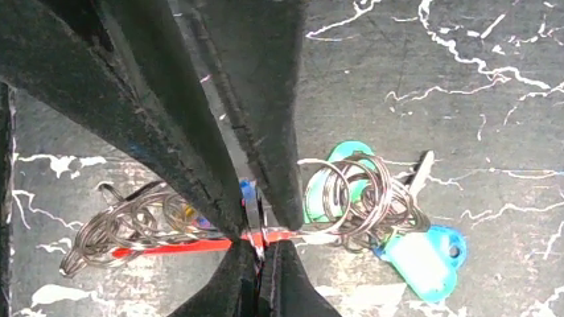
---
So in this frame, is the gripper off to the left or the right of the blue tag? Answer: left
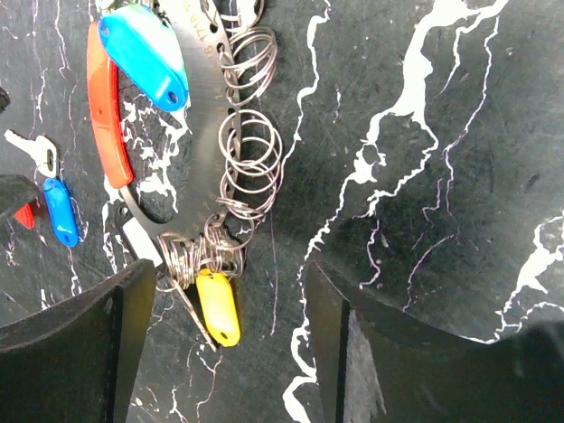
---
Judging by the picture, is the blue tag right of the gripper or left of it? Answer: left
